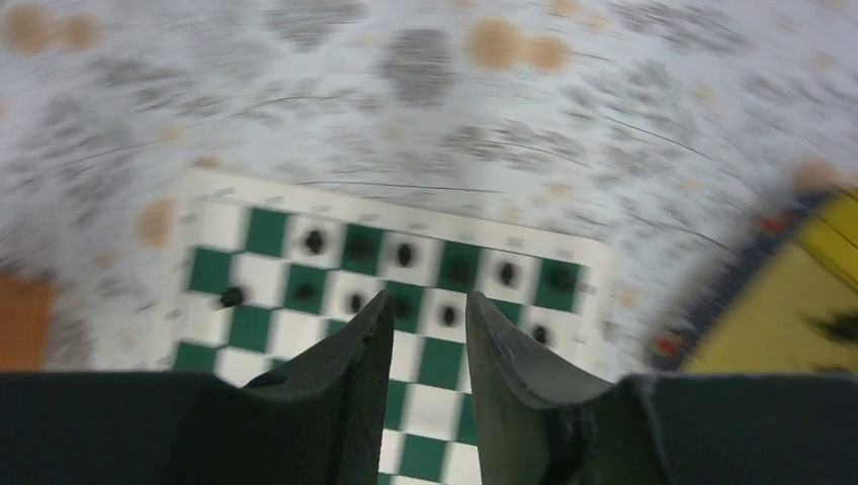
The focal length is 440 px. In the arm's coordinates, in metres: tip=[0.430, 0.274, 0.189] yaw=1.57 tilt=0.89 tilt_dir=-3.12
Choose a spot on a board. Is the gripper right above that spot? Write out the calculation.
Board: pixel (305, 245)
Spot straight below the gripper: (439, 274)
Offset right in the image ≈ -0.101 m
Offset up in the image ≈ 0.022 m
Image right, in the arm's axes = (cos(yaw), sin(yaw)) = (cos(1.57), sin(1.57)) = (0.001, 1.000)
Image up, in the arm's axes = (-sin(yaw), cos(yaw)) = (-1.000, 0.001)
Move = offset right × image right + offset up × image up = -0.101 × (0.001, 1.000) + 0.022 × (-1.000, 0.001) = (-0.022, -0.101) m
New position = tip + move = (0.430, 0.274) + (-0.022, -0.101) = (0.408, 0.173) m
Distance to move = √((-0.022)² + (-0.101)²) = 0.103 m
Lined up (within 0.02 m)? 0.103 ≥ 0.02, so no
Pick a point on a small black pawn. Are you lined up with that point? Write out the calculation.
Small black pawn: pixel (231, 300)
Spot straight below the gripper: (439, 274)
Offset right in the image ≈ -0.156 m
Offset up in the image ≈ -0.019 m
Image right, in the arm's axes = (cos(yaw), sin(yaw)) = (cos(1.57), sin(1.57)) = (0.001, 1.000)
Image up, in the arm's axes = (-sin(yaw), cos(yaw)) = (-1.000, 0.001)
Move = offset right × image right + offset up × image up = -0.156 × (0.001, 1.000) + (-0.019) × (-1.000, 0.001) = (0.019, -0.156) m
New position = tip + move = (0.430, 0.274) + (0.019, -0.156) = (0.449, 0.118) m
Distance to move = √(0.019² + (-0.156)²) = 0.157 m
Lined up (within 0.02 m)? 0.157 ≥ 0.02, so no
